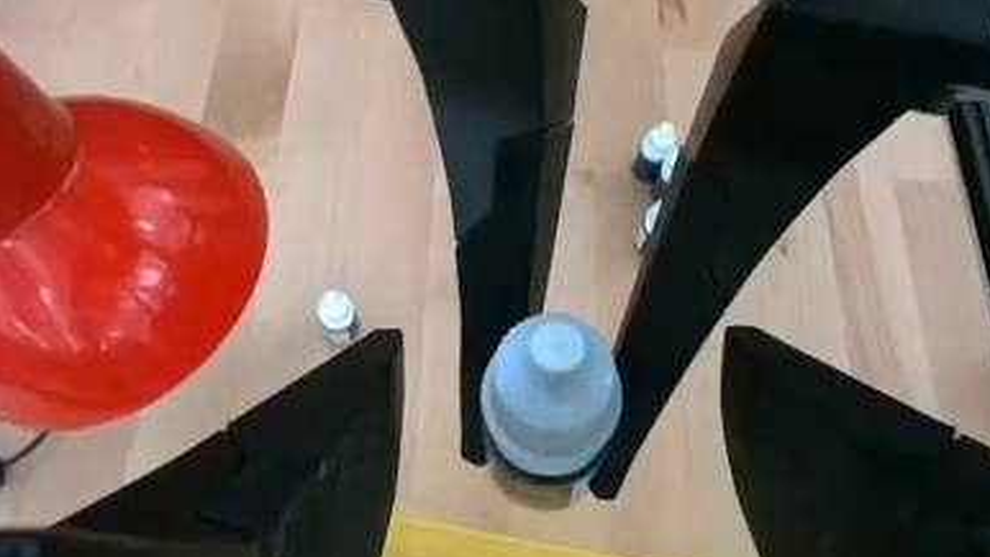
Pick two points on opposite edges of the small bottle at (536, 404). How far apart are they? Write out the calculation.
Physical span ≈ 1.9 cm
Edge pixels: (482, 377), (608, 440)
Span in the image = √((608 - 482)² + (440 - 377)²) = 141 px
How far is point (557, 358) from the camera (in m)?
0.10
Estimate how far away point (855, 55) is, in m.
0.10
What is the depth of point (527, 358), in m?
0.10
